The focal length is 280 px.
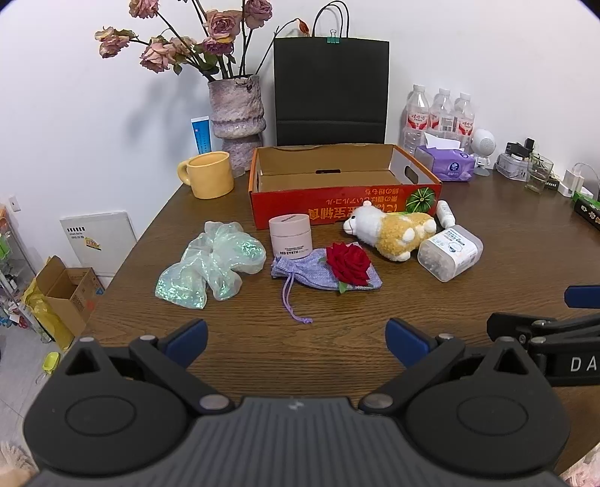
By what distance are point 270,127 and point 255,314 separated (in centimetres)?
56.9

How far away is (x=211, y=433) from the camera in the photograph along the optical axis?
0.046 meters

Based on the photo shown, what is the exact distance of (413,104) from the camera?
621 mm

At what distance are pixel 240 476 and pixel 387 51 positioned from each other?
68.2cm

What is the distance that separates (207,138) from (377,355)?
2.078ft

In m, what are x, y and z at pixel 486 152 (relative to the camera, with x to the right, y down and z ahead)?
(0.557, -0.293, 0.644)

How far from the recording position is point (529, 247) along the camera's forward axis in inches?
15.86

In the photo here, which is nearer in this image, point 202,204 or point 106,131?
point 202,204

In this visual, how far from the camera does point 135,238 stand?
972mm

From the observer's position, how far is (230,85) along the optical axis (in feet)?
1.758

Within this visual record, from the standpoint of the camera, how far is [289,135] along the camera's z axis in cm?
61.6

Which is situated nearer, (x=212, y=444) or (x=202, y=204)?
(x=212, y=444)

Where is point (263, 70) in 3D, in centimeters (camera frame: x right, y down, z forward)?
(-8.5, -47.3, 61.5)

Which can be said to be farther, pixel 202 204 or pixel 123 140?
pixel 123 140

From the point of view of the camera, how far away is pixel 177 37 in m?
0.435

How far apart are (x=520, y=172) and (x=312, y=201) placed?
738 millimetres

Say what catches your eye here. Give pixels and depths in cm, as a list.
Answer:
- black paper bag [330, 90]: 54.7 cm
- small white bottle [445, 214]: 44.3 cm
- pink jar [291, 237]: 36.6 cm
- plush sheep [390, 230]: 36.2 cm
- empty red cardboard box [338, 210]: 45.5 cm
- lilac pouch [311, 272]: 34.9 cm

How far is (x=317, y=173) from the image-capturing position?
64.4cm
